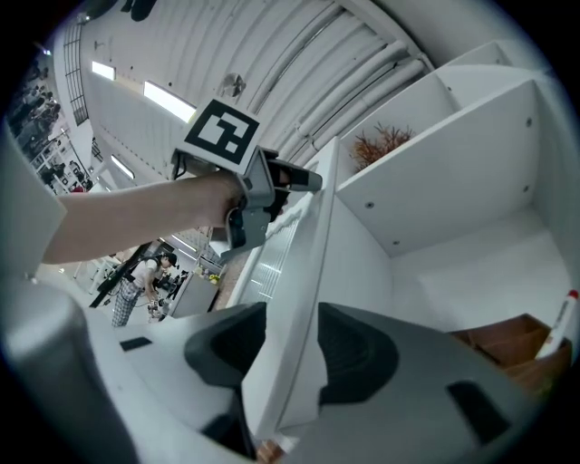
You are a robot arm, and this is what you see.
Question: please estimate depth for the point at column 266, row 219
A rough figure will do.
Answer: I'd say 164 millimetres.

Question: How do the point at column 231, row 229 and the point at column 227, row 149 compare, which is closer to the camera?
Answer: Pretty sure it's the point at column 227, row 149.

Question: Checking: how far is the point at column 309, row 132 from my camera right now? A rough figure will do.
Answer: Somewhere near 902 millimetres.

